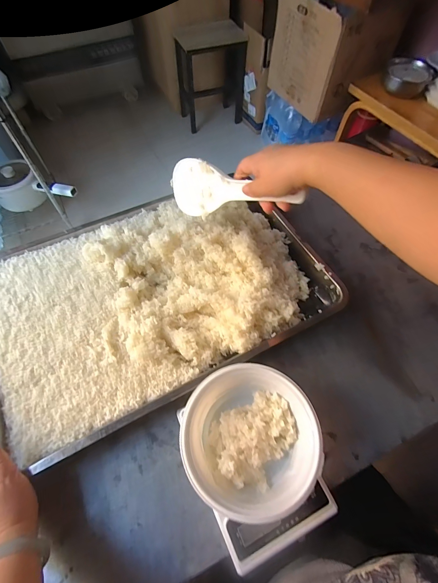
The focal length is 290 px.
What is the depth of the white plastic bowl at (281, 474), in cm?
37.1
